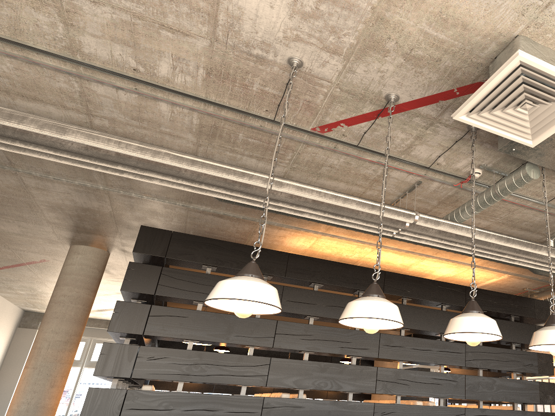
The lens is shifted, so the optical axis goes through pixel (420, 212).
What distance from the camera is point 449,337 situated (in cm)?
284

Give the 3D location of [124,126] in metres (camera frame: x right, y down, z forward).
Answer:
(-2.35, -0.68, 3.58)

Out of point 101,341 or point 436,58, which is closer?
point 436,58

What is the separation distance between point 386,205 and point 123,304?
2.71 m

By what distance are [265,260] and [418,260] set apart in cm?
220

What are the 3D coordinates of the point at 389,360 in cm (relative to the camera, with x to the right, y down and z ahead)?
(-37, 180, 547)

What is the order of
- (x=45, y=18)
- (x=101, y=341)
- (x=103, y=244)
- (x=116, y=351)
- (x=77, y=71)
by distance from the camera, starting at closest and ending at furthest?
1. (x=45, y=18)
2. (x=77, y=71)
3. (x=116, y=351)
4. (x=103, y=244)
5. (x=101, y=341)

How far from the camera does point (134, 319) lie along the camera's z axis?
4.30m

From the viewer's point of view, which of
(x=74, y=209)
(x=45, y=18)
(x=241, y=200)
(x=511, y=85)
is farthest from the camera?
(x=74, y=209)

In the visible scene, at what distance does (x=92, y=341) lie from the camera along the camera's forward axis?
12.8m

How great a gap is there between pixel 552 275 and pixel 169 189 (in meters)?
3.84

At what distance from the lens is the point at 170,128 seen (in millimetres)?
3575

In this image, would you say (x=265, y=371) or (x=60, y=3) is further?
(x=265, y=371)

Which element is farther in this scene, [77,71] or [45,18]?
[77,71]

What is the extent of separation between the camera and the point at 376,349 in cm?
532

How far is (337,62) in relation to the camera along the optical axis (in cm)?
281

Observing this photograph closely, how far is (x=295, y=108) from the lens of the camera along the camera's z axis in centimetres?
326

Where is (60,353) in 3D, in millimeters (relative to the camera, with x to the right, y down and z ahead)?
(-4756, 1864, 5963)

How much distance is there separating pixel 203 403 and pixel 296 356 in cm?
626

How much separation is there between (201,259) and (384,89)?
2.99 meters

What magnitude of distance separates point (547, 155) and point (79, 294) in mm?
6585

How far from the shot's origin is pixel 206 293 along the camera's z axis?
467 centimetres

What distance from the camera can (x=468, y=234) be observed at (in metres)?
4.33
